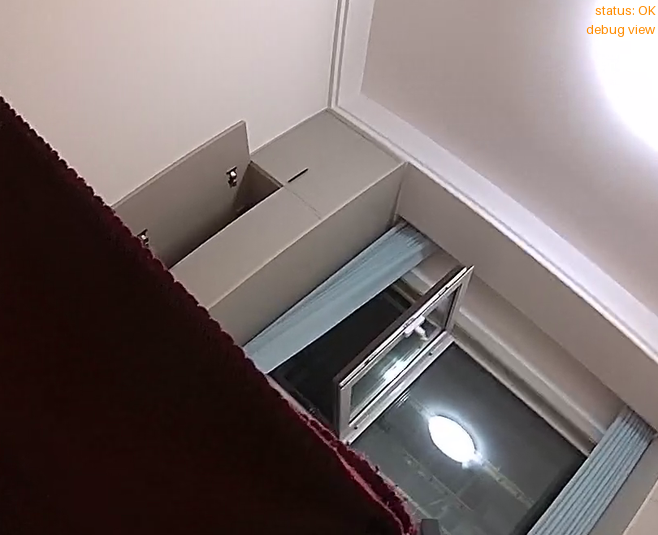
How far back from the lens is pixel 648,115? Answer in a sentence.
The scene depth at pixel 648,115 is 207cm.
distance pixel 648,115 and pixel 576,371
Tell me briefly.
Straight-line distance, pixel 648,115 to pixel 576,371: 144cm.
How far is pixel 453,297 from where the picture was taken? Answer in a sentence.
Pixel 453,297 is at a depth of 287cm.
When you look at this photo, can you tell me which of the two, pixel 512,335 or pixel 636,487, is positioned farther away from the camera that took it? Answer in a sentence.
Of the pair pixel 512,335 and pixel 636,487, the one farther out is pixel 512,335.
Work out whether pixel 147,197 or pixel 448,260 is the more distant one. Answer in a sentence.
Measured from the camera, the farther of pixel 147,197 and pixel 448,260 is pixel 448,260.
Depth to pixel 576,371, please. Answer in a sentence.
From where the picture was taken, pixel 576,371 is about 293cm away.
